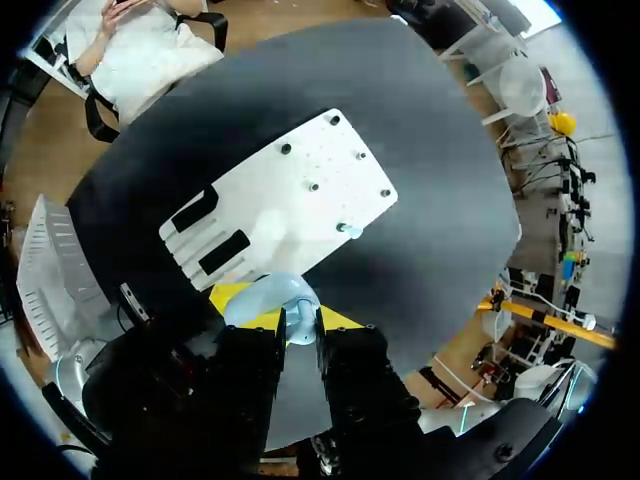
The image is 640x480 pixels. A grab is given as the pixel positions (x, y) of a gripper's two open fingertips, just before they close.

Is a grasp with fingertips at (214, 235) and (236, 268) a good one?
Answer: Yes

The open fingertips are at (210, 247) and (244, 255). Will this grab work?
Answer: No

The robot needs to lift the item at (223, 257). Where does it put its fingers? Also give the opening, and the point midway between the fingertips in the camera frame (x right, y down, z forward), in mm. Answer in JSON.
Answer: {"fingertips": [[216, 236], [237, 265]], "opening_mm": 43, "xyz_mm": [-96, 21, 238]}

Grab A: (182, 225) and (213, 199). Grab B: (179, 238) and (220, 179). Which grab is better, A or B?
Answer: B

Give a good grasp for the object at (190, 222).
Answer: [[190, 197], [210, 224]]

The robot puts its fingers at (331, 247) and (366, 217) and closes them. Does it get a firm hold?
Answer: Yes

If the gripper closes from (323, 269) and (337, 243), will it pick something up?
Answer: No

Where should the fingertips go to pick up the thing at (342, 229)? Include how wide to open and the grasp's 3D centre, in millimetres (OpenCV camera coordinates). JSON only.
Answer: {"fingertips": [[339, 243], [352, 217]], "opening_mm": 36, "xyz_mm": [47, -4, 264]}

